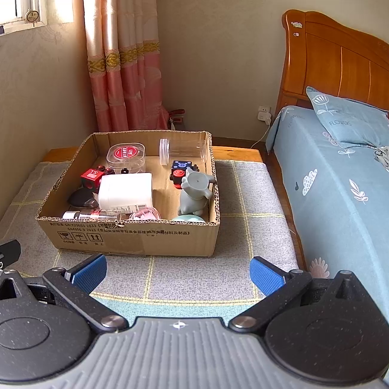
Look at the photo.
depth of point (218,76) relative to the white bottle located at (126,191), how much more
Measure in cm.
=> 93.0 cm
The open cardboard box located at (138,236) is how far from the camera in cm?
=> 27.4 cm
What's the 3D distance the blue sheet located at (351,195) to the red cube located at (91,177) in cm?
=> 75.1 cm
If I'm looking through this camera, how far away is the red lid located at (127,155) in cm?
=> 40.0 cm
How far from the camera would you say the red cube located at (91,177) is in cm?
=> 35.7 cm
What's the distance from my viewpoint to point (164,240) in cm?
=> 28.0 cm
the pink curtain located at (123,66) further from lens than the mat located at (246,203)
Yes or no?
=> Yes
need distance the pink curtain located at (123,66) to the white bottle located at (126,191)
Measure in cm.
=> 60.7 cm
